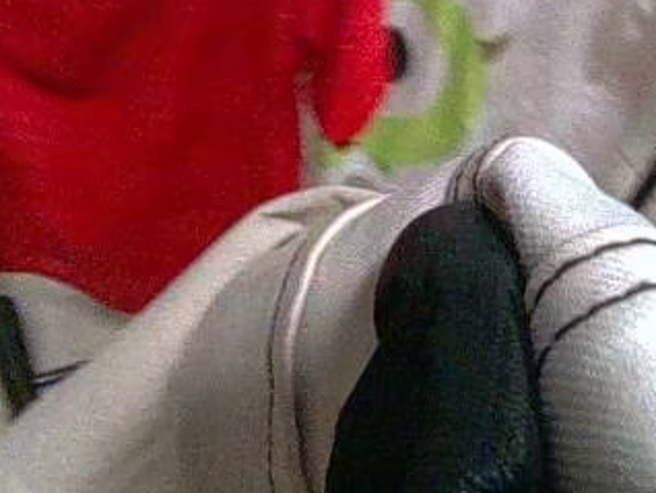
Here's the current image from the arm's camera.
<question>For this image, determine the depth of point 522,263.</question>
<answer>Estimated at 8.0cm.</answer>
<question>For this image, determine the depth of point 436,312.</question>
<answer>Estimated at 7.3cm.</answer>
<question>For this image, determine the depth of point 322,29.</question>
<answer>Estimated at 50.0cm.</answer>
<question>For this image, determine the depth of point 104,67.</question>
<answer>Estimated at 60.7cm.</answer>
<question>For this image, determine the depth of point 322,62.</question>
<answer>Estimated at 51.6cm.</answer>
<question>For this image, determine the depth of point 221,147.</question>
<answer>Estimated at 61.9cm.</answer>
